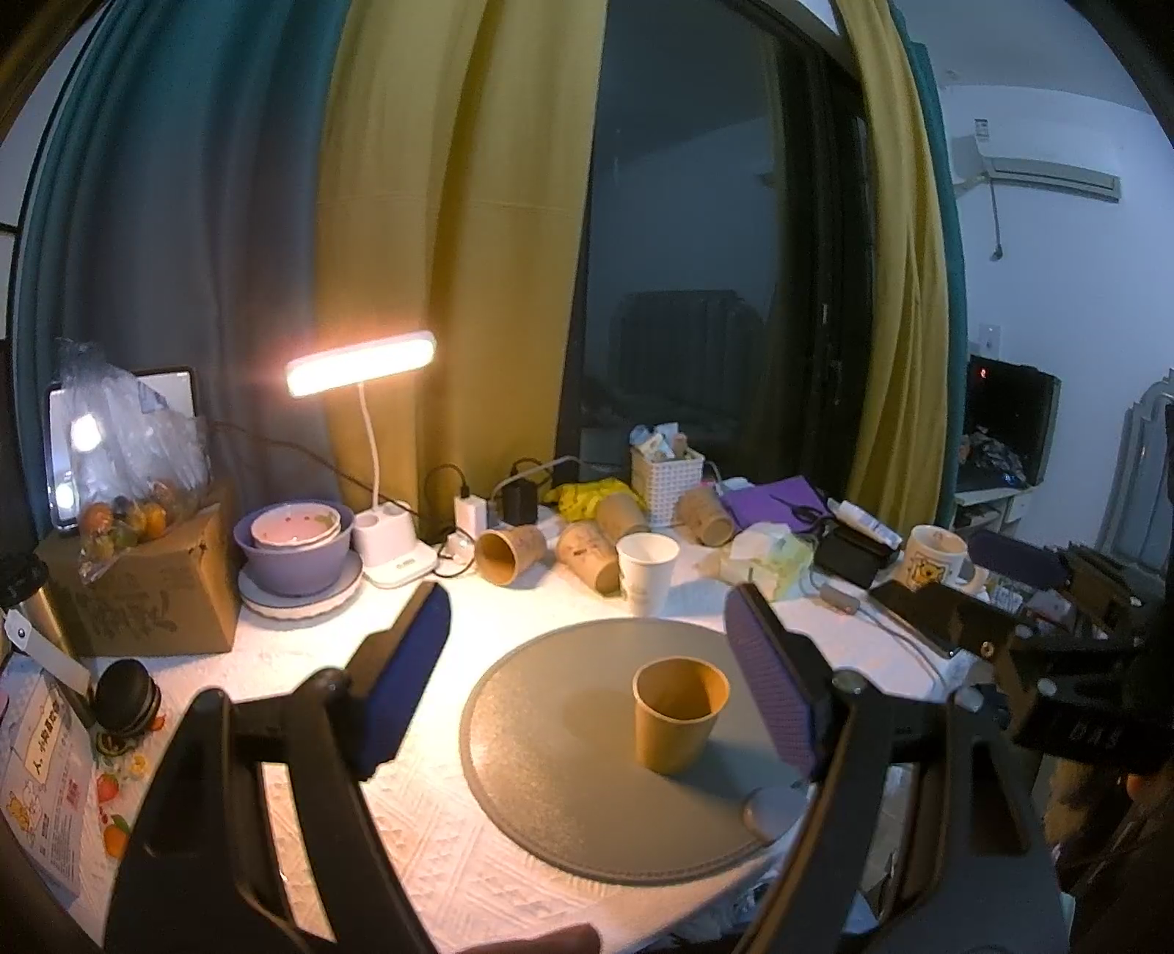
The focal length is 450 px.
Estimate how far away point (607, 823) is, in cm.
24.6
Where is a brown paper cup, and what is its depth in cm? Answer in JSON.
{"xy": [682, 693], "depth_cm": 31.9}
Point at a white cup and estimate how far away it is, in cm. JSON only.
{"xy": [646, 555], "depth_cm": 52.4}
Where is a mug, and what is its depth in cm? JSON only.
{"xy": [935, 555], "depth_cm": 46.0}
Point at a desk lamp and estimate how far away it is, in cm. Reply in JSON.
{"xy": [389, 548], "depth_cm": 55.6}
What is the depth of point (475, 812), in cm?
25.0
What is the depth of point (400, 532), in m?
0.570
